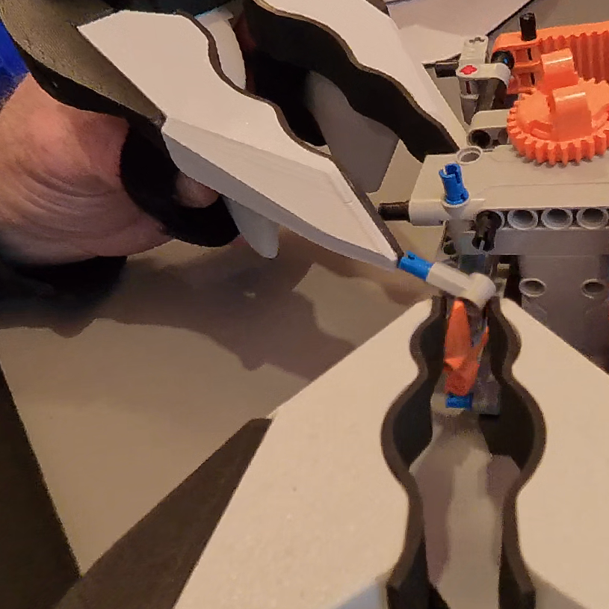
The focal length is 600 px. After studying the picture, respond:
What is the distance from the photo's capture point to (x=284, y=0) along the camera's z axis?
189mm

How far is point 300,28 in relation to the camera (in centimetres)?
18.7

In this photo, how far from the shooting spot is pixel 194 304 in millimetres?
312

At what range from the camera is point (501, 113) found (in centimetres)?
15.7

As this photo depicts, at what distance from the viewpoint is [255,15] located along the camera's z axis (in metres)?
0.192

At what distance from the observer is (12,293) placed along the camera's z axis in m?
0.363

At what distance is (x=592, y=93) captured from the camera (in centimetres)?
13.9

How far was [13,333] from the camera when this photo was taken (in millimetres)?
350

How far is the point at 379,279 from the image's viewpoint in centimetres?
27.5
